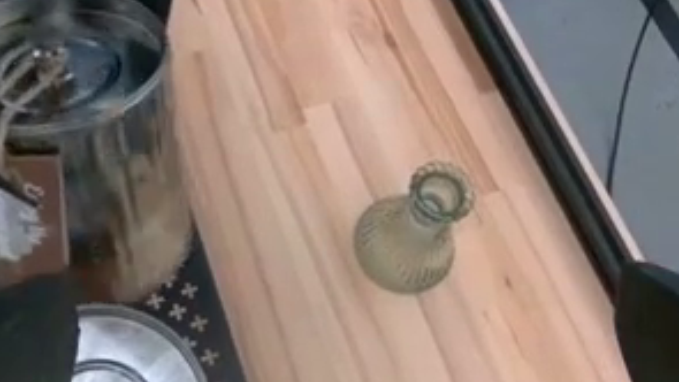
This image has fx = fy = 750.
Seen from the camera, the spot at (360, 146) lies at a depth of 55 centimetres.
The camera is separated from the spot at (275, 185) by 52 centimetres.
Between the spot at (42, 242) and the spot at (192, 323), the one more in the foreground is the spot at (42, 242).
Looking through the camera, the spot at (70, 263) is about 24 centimetres away.
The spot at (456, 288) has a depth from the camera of 52 centimetres.
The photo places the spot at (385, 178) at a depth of 54 centimetres.
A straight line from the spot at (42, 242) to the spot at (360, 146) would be 35 centimetres long.
